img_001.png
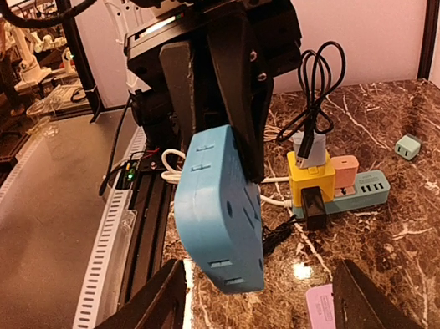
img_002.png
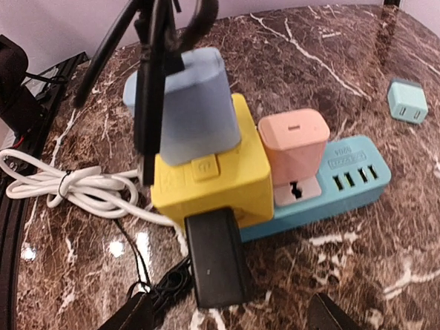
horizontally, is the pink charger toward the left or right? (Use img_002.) right
